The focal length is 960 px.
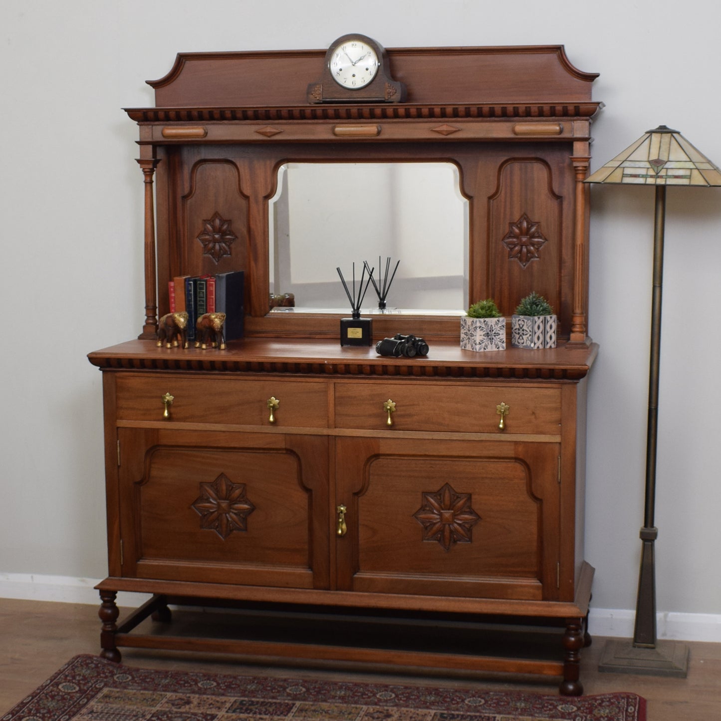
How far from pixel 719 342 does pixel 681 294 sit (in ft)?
0.69

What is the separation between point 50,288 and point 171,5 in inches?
45.4

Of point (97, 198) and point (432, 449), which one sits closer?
point (432, 449)

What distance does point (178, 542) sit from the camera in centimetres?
315

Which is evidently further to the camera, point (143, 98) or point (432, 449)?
point (143, 98)

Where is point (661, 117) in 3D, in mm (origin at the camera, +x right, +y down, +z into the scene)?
(1009, -815, 3205)

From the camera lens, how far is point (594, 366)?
3.36 meters

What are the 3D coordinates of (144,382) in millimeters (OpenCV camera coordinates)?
(-699, 73, 3092)

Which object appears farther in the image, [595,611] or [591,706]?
[595,611]

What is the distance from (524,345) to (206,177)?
1300mm

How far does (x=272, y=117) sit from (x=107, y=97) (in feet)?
2.39

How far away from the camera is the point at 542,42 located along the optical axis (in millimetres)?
3242

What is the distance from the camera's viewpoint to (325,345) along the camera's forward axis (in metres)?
3.28

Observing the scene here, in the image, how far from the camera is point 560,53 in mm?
3170

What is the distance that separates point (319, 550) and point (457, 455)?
1.79ft

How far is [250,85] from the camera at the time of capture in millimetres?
3363

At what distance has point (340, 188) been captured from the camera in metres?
3.37

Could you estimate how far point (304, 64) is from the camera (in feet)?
10.9

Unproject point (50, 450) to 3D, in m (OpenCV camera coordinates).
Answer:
(-1.22, 0.36, 3.78)

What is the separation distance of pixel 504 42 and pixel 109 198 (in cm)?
155

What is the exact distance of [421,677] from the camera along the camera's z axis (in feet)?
10.3
